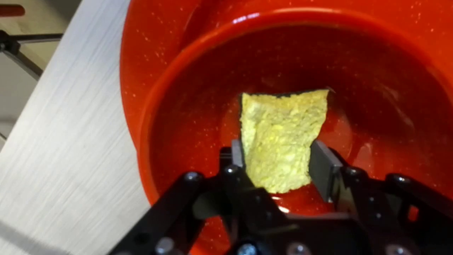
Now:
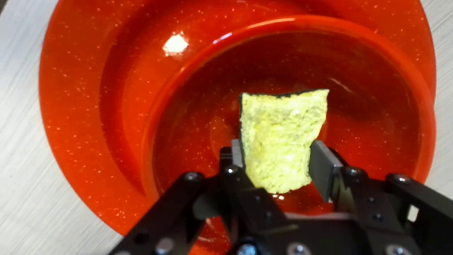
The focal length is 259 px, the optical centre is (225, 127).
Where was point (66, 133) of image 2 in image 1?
[140, 101]
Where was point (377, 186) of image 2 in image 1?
on the gripper
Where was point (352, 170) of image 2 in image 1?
on the gripper
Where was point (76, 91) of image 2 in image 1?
[155, 55]
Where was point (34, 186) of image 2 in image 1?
[103, 158]
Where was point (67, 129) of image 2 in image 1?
[142, 96]
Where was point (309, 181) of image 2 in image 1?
moved
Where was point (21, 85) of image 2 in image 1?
[103, 53]
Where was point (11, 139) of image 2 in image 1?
[89, 108]
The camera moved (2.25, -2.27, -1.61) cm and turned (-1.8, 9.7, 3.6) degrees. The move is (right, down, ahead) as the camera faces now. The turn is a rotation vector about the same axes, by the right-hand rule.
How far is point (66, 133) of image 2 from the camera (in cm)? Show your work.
Same point in image 1: (140, 101)
Lens distortion: small
Corrected for the turn = (140, 101) rotated by (1.8, -9.7, -3.6) degrees = (86, 98)
Disparity in y = 98 − 133 = -35 px
Pixels from centre = 98 − 127 = -29 px
Depth = (focal length × move down − pixels from centre × move ahead) ÷ disparity = (259 × (-2.27) − (-29) × (-1.61)) ÷ (-35) = (-587.93 − 46.69) ÷ (-35) = -634.62 ÷ (-35) = 18.1 cm
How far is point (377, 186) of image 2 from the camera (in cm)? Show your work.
Same point in image 1: it moves with the camera, so can't triangulate
Depth by eye ≈ 12.0 cm
